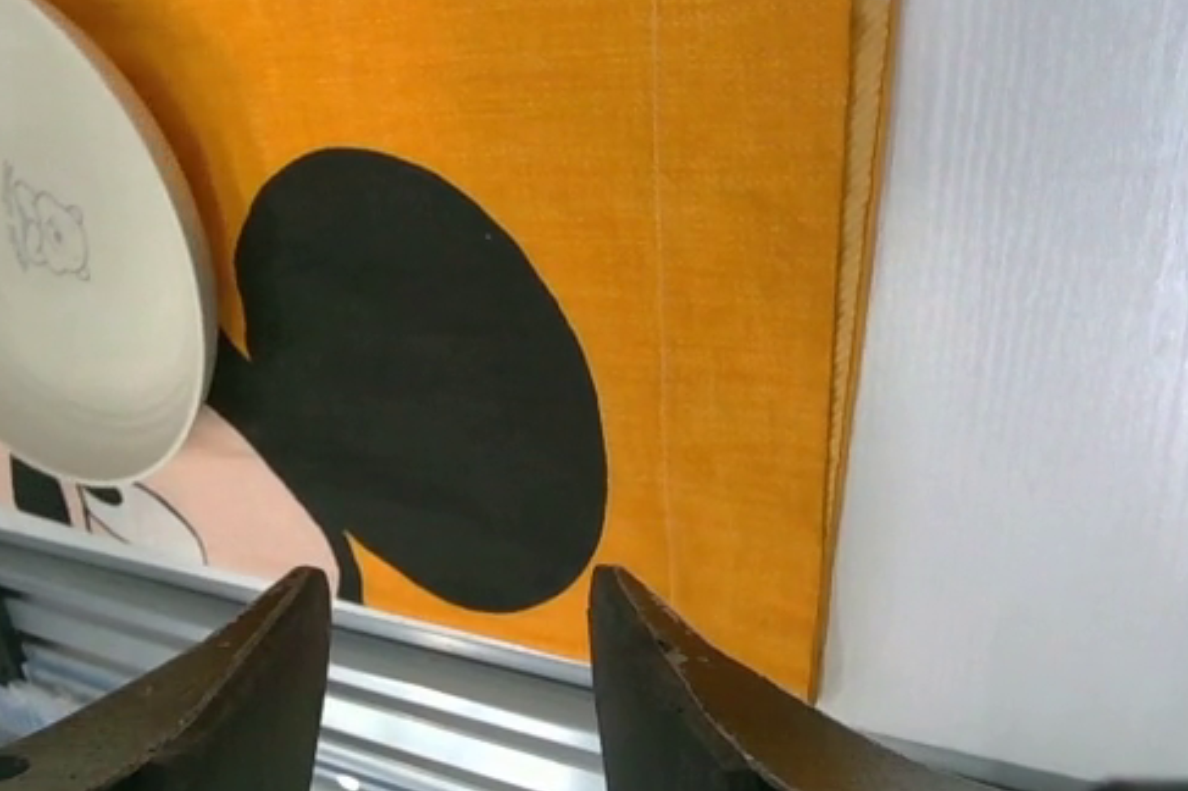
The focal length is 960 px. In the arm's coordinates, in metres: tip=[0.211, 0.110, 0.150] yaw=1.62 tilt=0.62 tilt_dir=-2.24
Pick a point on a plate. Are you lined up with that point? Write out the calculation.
Plate: pixel (1, 176)
Going straight down, the gripper lands at: (706, 316)
Offset right in the picture ~ -0.275 m
Offset up in the picture ~ 0.010 m
Picture right, in the arm's axes = (cos(yaw), sin(yaw)) = (cos(1.62), sin(1.62)) = (-0.049, 0.999)
Picture up, in the arm's axes = (-sin(yaw), cos(yaw)) = (-0.999, -0.049)
Move = offset right * picture right + offset up * picture up = -0.275 * (-0.049, 0.999) + 0.010 * (-0.999, -0.049) = (0.003, -0.275) m
Goal = tip + move = (0.211, 0.110) + (0.003, -0.275) = (0.214, -0.165) m
Distance to move = sqrt(0.003**2 + (-0.275)**2) = 0.275 m
Lined up (within 0.02 m)? 0.275 >= 0.02, so no
